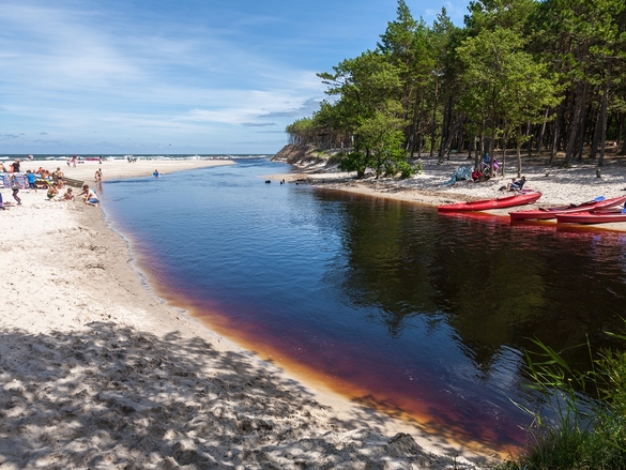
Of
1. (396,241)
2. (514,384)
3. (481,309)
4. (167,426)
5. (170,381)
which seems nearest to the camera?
(167,426)

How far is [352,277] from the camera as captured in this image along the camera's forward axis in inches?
557

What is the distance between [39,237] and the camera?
52.1 ft

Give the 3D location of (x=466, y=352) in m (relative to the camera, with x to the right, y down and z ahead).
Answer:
(3.45, 2.65, 8.89)

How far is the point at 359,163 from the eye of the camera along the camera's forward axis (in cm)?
4734

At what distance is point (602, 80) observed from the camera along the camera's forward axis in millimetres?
29473

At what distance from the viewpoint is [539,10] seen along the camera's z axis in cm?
3560

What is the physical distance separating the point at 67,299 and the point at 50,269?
10.3 feet

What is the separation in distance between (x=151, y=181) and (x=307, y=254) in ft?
152

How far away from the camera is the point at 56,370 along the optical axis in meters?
5.76

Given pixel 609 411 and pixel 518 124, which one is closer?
pixel 609 411

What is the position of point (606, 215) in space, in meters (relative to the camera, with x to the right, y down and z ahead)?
(15.66, -1.03, 21.15)

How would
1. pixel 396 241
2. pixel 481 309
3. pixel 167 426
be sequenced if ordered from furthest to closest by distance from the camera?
pixel 396 241 → pixel 481 309 → pixel 167 426

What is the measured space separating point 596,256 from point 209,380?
55.3 ft

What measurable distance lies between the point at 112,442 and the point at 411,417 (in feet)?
14.8

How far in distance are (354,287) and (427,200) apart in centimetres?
2189

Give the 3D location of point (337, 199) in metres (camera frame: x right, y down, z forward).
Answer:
(2.24, -3.21, 35.80)

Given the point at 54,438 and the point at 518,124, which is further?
the point at 518,124

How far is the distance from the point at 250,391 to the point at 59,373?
2824 millimetres

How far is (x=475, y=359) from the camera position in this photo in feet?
28.2

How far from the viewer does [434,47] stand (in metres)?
45.2

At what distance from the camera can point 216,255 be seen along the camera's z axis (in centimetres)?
1698
